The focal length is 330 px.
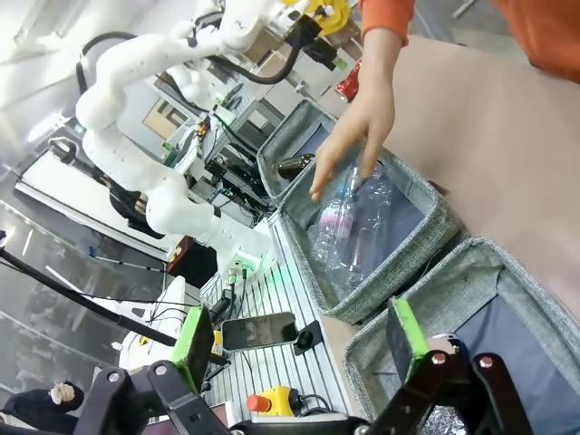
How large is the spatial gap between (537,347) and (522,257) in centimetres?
11.7

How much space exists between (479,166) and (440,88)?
244 mm

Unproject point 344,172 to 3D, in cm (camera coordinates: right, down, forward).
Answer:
(10.5, -10.0, 62.8)

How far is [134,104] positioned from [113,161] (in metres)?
4.583

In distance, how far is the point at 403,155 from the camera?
58.6cm

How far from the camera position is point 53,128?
3.502 m

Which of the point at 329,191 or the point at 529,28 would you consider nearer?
the point at 529,28

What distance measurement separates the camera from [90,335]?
2653mm

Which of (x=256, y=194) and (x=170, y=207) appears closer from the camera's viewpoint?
(x=170, y=207)

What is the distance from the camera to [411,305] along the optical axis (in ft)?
1.191

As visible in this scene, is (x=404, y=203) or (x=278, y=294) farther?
(x=278, y=294)

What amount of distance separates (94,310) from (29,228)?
323.2 cm

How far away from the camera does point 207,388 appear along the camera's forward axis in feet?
2.936

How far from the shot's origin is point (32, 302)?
233.3cm

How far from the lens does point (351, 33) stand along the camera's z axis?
2.037 m

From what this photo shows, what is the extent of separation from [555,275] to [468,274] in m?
0.113

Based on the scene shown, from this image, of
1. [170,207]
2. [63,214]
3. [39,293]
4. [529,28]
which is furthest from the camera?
[63,214]

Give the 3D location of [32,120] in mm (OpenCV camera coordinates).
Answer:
(-3060, -1230, 2901)

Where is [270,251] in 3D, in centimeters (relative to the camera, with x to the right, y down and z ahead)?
(-6.2, 8.6, 101.7)

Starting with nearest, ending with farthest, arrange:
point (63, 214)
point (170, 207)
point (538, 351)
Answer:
point (538, 351) < point (170, 207) < point (63, 214)

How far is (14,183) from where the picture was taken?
8.904 feet

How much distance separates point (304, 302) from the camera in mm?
803

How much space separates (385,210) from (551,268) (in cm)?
29.6
